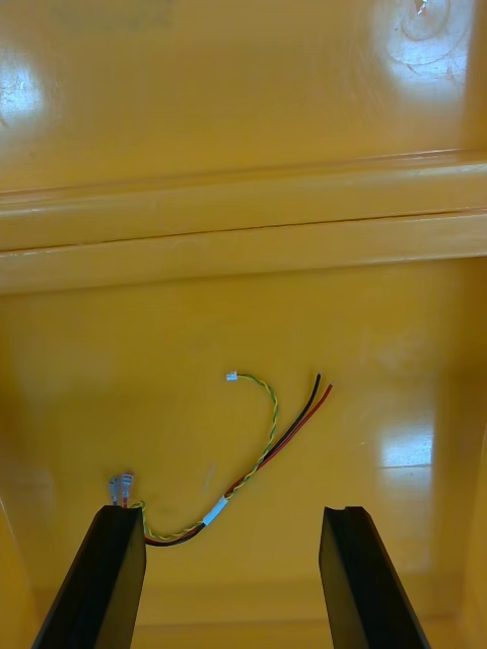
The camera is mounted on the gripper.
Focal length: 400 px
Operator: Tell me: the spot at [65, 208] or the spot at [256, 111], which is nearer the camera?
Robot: spot at [65, 208]
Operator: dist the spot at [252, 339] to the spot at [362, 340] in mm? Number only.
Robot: 60
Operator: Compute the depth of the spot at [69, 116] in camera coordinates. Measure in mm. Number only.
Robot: 181
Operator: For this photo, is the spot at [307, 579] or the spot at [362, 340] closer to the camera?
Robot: spot at [362, 340]
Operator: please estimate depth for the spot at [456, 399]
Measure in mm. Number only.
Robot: 228
